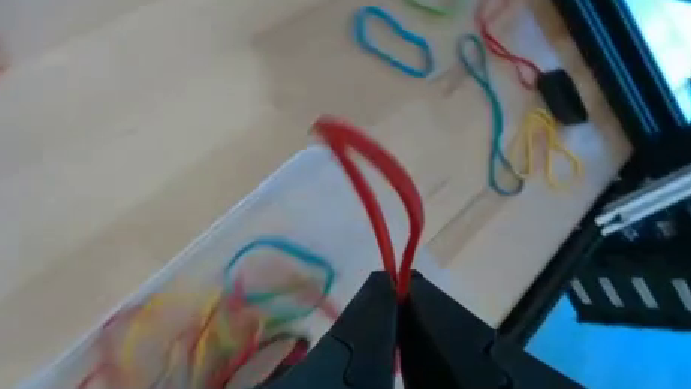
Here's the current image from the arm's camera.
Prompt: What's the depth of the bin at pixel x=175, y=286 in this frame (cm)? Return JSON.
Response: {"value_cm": 27.2}

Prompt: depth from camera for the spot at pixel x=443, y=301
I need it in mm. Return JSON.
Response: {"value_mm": 87}

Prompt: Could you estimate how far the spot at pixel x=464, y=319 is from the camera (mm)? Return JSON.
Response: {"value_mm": 79}

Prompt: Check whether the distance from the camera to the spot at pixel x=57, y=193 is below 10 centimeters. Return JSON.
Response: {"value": false}

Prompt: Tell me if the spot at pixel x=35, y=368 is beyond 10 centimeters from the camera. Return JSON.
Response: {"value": true}

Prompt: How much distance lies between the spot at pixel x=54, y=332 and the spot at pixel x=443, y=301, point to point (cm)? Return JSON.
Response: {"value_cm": 23.3}

